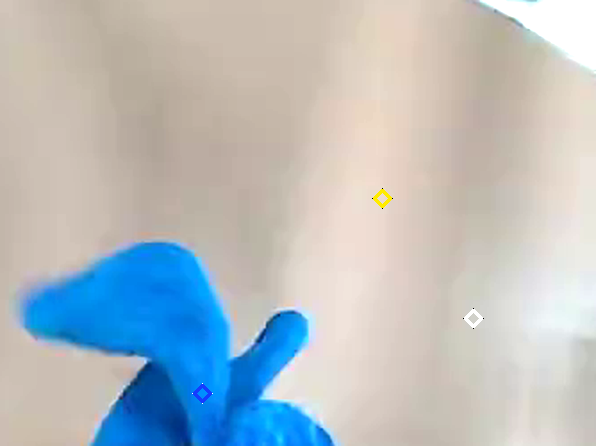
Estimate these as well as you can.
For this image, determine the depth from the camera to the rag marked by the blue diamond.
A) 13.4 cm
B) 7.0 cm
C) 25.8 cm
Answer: A
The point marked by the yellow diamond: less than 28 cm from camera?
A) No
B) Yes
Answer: A
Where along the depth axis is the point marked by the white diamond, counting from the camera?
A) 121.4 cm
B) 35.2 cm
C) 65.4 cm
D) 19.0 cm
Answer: C
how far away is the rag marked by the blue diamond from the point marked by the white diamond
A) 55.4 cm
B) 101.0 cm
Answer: A
